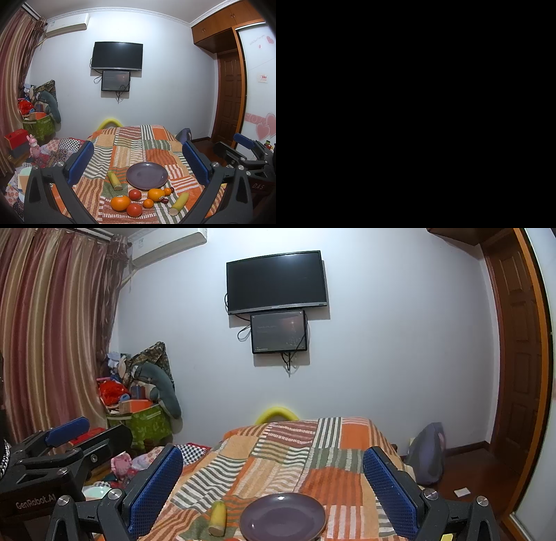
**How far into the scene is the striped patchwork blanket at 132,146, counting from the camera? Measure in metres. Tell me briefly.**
I'd estimate 0.7 meters.

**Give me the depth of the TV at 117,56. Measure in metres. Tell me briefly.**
I'd say 1.3 meters.

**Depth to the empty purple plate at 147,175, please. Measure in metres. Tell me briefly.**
Approximately 0.4 meters.

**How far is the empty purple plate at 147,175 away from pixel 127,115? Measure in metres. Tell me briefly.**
Around 1.2 meters.

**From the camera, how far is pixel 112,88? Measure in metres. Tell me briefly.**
Estimated at 1.4 meters.

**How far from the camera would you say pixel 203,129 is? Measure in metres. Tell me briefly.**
Depth: 2.0 meters.

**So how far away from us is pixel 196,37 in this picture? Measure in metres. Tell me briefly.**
I'd say 1.4 meters.

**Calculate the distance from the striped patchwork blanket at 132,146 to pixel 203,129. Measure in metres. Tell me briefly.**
approx 1.9 meters

